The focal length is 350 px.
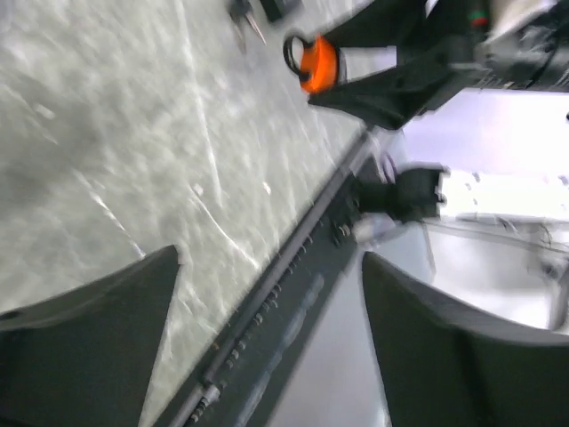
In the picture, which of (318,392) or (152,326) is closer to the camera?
(152,326)

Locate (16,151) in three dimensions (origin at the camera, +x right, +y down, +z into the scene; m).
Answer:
(-0.176, -0.042, 0.226)

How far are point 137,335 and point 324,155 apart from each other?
46.5 cm

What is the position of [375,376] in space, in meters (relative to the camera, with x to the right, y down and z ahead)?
(0.192, 0.334, 0.719)

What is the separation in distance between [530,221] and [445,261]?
2.320ft

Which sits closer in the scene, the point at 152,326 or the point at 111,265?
the point at 152,326

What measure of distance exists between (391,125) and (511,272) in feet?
3.312

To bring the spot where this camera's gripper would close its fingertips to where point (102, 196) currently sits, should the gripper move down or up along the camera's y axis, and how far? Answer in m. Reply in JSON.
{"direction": "up", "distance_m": 0.033}

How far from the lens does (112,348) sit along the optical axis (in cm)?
9.4

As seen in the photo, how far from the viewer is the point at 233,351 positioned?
1.278 feet

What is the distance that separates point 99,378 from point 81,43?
26.1 cm

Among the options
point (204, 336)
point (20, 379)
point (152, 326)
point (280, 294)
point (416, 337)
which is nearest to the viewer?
point (20, 379)

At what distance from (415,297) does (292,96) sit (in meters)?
0.420

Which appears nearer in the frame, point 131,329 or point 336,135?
point 131,329

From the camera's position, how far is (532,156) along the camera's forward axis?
0.711 m

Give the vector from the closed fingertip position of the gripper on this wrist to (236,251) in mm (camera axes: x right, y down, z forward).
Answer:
(-47, 22, 241)

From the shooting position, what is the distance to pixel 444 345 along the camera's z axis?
0.072 m

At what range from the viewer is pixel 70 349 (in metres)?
0.076

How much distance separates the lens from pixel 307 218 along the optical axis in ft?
1.660

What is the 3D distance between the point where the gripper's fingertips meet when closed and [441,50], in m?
0.162

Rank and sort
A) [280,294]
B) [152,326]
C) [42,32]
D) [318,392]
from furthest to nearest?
[318,392] → [280,294] → [42,32] → [152,326]

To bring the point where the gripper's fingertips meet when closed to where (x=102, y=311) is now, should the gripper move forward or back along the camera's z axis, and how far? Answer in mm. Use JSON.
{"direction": "back", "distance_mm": 61}

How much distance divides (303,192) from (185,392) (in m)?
0.288

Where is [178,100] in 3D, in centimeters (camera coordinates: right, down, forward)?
(-9.9, -10.8, 32.6)

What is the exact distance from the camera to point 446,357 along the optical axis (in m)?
0.072

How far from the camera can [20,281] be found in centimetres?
22.9

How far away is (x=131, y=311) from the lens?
0.344ft
